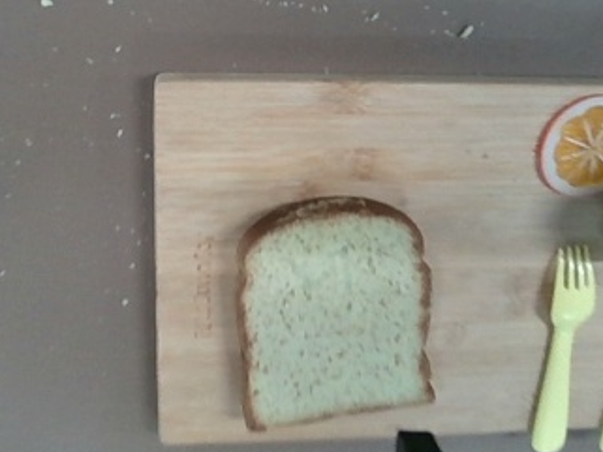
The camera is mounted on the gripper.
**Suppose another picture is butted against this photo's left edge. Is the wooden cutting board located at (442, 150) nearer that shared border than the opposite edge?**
no

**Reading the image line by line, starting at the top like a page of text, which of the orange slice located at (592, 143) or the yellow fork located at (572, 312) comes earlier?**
the orange slice

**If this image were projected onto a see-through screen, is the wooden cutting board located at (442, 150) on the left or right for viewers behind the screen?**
left

